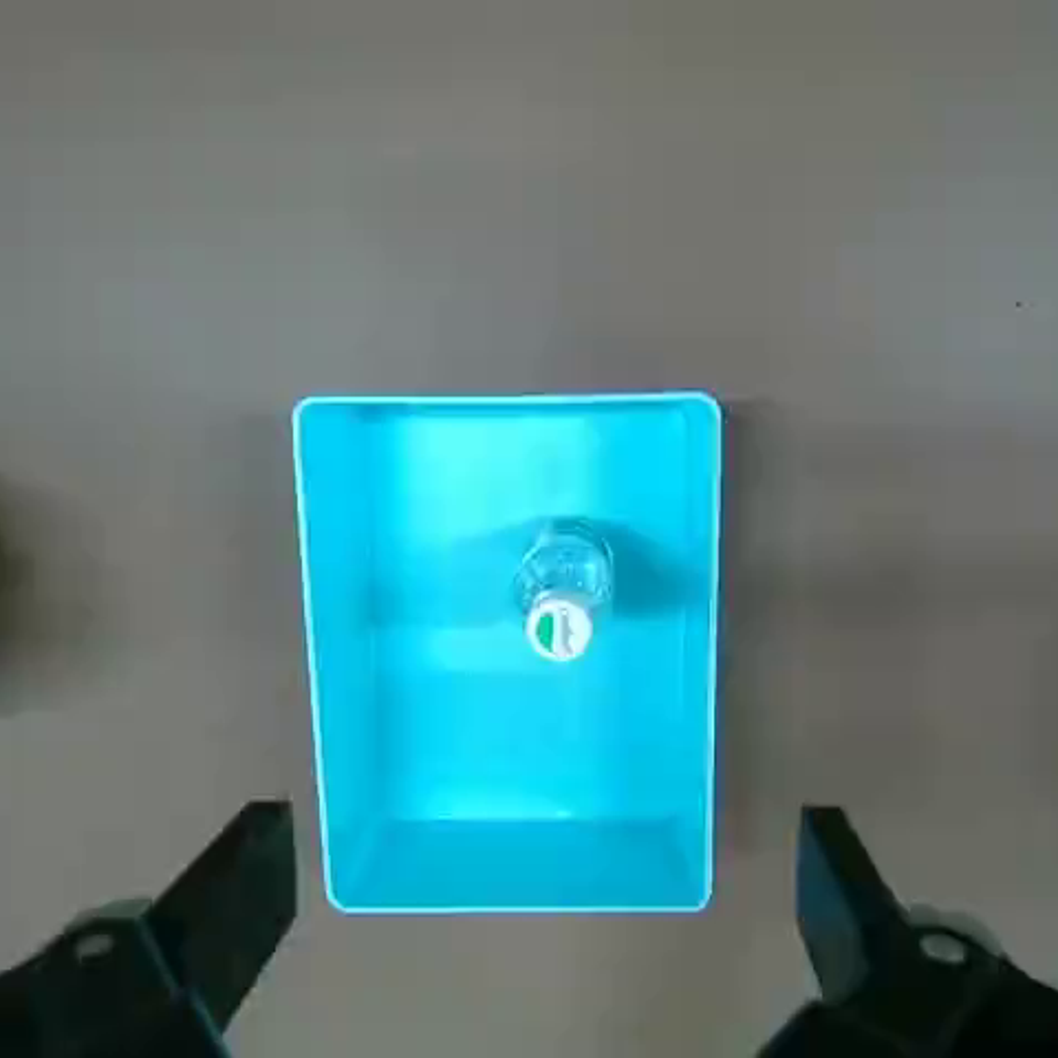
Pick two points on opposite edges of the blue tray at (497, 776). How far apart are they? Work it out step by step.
True size ≈ 33.3 cm
Opposite edges: (506, 397), (512, 908)
Apparent size = √((512 - 506)² + (908 - 397)²) = 511 px
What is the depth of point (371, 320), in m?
0.569
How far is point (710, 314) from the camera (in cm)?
56.9
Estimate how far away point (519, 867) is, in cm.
57.5
